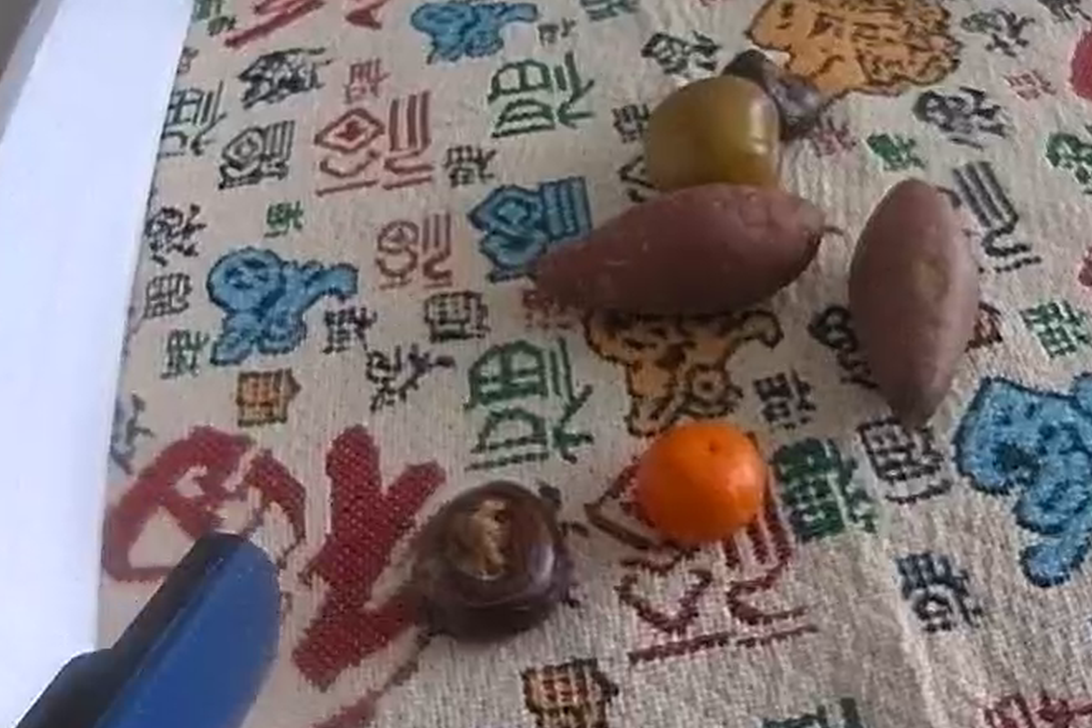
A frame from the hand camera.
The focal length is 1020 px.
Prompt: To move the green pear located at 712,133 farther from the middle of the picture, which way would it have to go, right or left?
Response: Right

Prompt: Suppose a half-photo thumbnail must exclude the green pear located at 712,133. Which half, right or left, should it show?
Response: Left

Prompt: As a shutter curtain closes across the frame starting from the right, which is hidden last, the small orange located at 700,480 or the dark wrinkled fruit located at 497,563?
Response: The dark wrinkled fruit

